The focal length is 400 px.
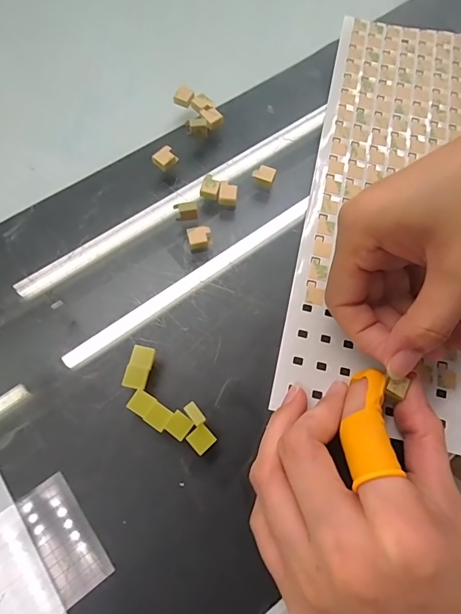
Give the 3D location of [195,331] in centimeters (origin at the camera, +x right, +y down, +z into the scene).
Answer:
(-1.8, 1.3, 20.5)

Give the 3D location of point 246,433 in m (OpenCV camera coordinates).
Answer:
(0.008, 0.061, 0.191)

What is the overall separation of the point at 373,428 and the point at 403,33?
289mm

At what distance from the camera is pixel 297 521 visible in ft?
0.482

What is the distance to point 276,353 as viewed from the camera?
0.661 feet

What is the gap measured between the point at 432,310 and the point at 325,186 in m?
0.111

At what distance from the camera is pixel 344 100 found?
262mm

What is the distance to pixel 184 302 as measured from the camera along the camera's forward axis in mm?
208

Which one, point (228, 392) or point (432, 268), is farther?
point (228, 392)

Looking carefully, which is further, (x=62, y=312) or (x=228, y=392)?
(x=62, y=312)

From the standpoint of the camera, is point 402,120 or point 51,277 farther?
point 51,277

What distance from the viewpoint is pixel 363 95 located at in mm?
265

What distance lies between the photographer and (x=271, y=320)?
20.6 cm

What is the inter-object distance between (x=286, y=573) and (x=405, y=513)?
5.1cm

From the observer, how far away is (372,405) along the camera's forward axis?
16.4 centimetres

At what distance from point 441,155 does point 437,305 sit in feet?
0.200

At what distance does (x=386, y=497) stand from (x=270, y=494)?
0.042 metres

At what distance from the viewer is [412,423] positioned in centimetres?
17.4

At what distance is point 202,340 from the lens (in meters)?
0.204

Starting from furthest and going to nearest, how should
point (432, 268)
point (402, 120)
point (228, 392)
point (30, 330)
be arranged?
point (30, 330)
point (402, 120)
point (228, 392)
point (432, 268)

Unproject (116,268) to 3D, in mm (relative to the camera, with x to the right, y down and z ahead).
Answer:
(-275, -94, 953)

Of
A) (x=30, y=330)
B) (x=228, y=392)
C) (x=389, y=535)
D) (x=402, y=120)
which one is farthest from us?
(x=30, y=330)

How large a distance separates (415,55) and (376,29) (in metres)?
0.035
